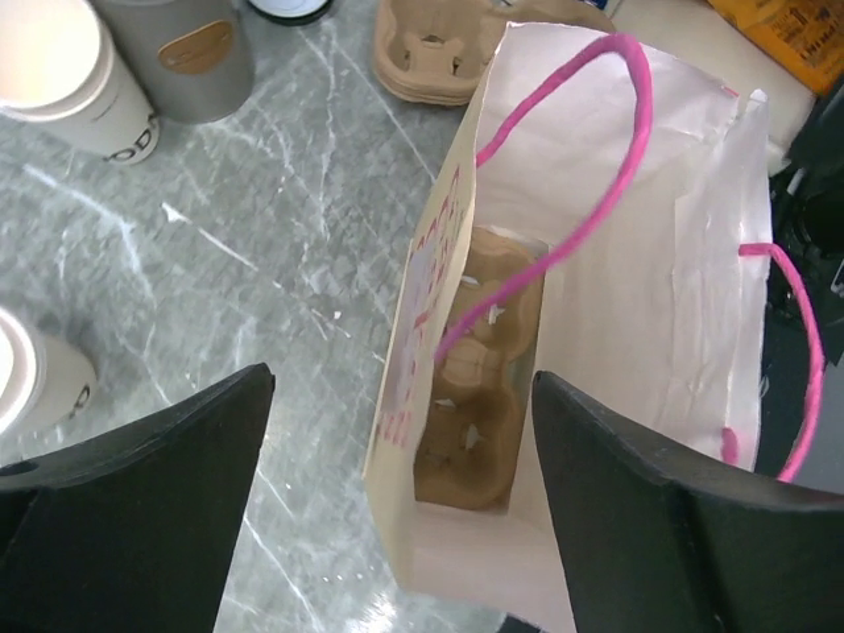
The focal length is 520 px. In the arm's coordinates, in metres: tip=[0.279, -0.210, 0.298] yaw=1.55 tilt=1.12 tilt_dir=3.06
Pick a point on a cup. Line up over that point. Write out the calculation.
Cup: at (69, 85)
Where the gripper would land: (368, 419)
Error right in the picture ~ -0.196 m
Error up in the picture ~ 0.192 m
Picture right, in the arm's axes = (cos(yaw), sin(yaw)) = (cos(1.55), sin(1.55)) = (0.021, 1.000)
Picture up, in the arm's axes = (-sin(yaw), cos(yaw)) = (-1.000, 0.021)
Move = error right * picture right + error up * picture up = -0.196 * (0.021, 1.000) + 0.192 * (-1.000, 0.021) = (-0.196, -0.192) m
New position = tip + move = (0.279, -0.210) + (-0.196, -0.192) = (0.083, -0.402) m
Length of the move = sqrt((-0.196)**2 + (-0.192)**2) = 0.274 m
Already lined up (within 0.02 m)? 0.274 >= 0.02, so no
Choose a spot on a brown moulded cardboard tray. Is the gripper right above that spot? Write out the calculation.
Brown moulded cardboard tray: at (464, 467)
Where the gripper would land: (368, 419)
Error right in the picture ~ 0.074 m
Error up in the picture ~ -0.036 m
Picture right, in the arm's axes = (cos(yaw), sin(yaw)) = (cos(1.55), sin(1.55)) = (0.021, 1.000)
Picture up, in the arm's axes = (-sin(yaw), cos(yaw)) = (-1.000, 0.021)
Move = error right * picture right + error up * picture up = 0.074 * (0.021, 1.000) + (-0.036) * (-1.000, 0.021) = (0.038, 0.073) m
New position = tip + move = (0.279, -0.210) + (0.038, 0.073) = (0.317, -0.137) m
Length of the move = sqrt(0.038**2 + 0.073**2) = 0.082 m
Lined up (within 0.02 m)? 0.082 >= 0.02, so no
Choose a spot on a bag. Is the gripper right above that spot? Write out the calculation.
Bag: at (652, 315)
Where the gripper would land: (368, 419)
Error right in the picture ~ 0.134 m
Error up in the picture ~ 0.046 m
Picture right, in the arm's axes = (cos(yaw), sin(yaw)) = (cos(1.55), sin(1.55)) = (0.021, 1.000)
Picture up, in the arm's axes = (-sin(yaw), cos(yaw)) = (-1.000, 0.021)
Move = error right * picture right + error up * picture up = 0.134 * (0.021, 1.000) + 0.046 * (-1.000, 0.021) = (-0.043, 0.135) m
New position = tip + move = (0.279, -0.210) + (-0.043, 0.135) = (0.236, -0.075) m
Length of the move = sqrt((-0.043)**2 + 0.135**2) = 0.142 m
Lined up (within 0.02 m)? 0.142 >= 0.02, so no
